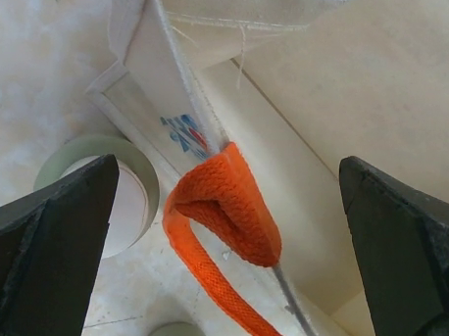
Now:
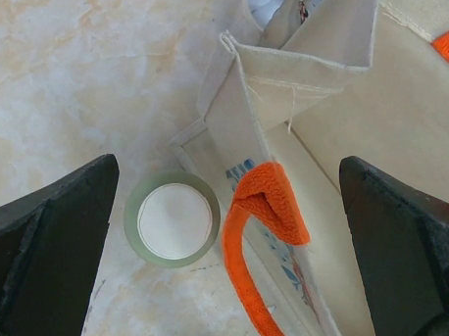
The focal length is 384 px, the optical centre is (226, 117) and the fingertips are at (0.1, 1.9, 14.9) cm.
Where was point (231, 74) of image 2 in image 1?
[148, 15]
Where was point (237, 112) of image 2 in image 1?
[164, 62]
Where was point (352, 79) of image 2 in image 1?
[328, 12]
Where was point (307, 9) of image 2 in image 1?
out of view
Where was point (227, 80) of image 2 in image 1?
[144, 22]
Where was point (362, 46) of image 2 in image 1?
out of view
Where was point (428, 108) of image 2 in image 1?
[399, 33]
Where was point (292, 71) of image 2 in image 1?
[240, 4]
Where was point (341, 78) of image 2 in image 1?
[313, 12]
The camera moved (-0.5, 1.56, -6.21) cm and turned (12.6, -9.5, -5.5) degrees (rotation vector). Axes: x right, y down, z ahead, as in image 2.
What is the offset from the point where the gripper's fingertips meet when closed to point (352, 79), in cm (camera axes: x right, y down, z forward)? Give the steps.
Match in image 1: (328, 12)
Lens distortion: small
With the camera's turn undone = (328, 12) rotated by (-12.6, 9.5, 5.5) degrees = (401, 109)
Parallax in x = 401 - 352 = 49 px
Pixels from centre = 401 - 226 = 175 px
Depth = (focal length * move right - pixels from centre * move ahead) / parallax = (384 * (-0.5) - 175 * (-6.21)) / 49 = (-192 - (-1086.75)) / 49 = 894.75 / 49 = 18.3 cm
Right of the camera = (x - centre x) * depth / focal length = (352 - 226) * 18.3 / 384 = 6.0 cm
Down from the camera = (y - centre y) * depth / focal length = (79 - 117) * 18.3 / 384 = -1.8 cm
From the fingertips = (right, down, depth) - fingertips = (6.0, -1.8, 18.3) - (0.1, 1.9, 14.9) = (5.9, -3.7, 3.4) cm
Between the fingers? no
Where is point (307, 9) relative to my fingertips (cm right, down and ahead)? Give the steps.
Match in image 1: out of view, so can't triangulate
Depth by eye: about 31.9 cm
Right of the camera = (x - centre x) * depth / focal length = (307 - 226) * 31.9 / 384 = 6.7 cm
Down from the camera = (y - centre y) * depth / focal length = (9 - 117) * 31.9 / 384 = -9.0 cm
From the fingertips = (right, down, depth) - fingertips = (6.7, -9.0, 31.9) - (0.1, 1.9, 14.9) = (6.6, -10.9, 17.0) cm
Between the fingers? no
